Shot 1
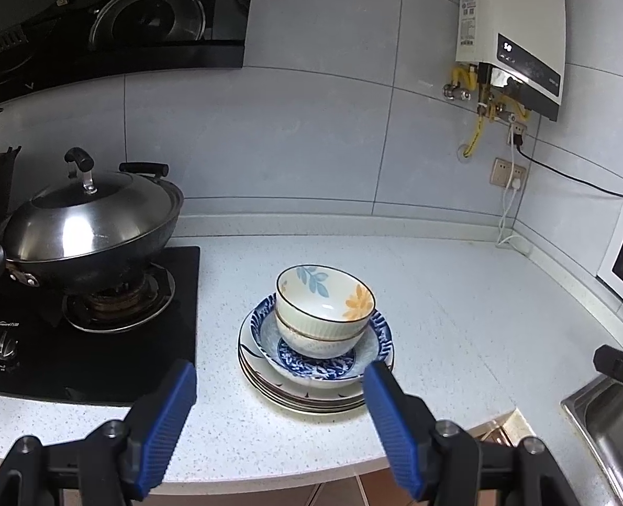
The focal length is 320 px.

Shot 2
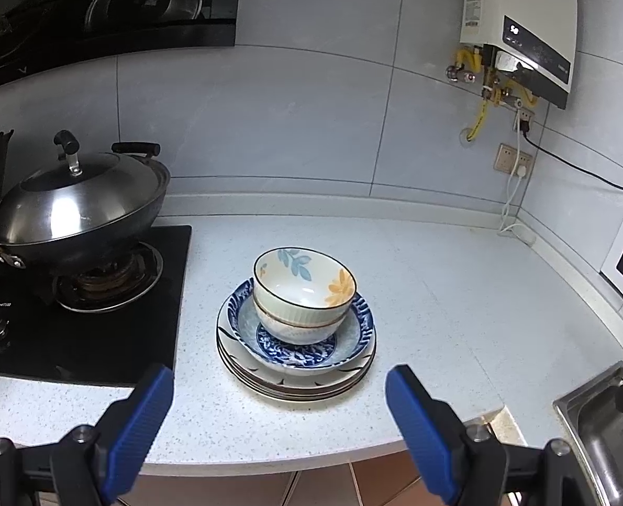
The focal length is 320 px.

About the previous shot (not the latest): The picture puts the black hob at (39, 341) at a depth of 0.324 m.
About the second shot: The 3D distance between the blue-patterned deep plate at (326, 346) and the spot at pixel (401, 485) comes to 0.466 m.
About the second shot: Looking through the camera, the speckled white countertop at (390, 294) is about 0.531 m away.
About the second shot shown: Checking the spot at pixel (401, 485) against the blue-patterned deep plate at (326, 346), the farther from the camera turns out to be the spot at pixel (401, 485).
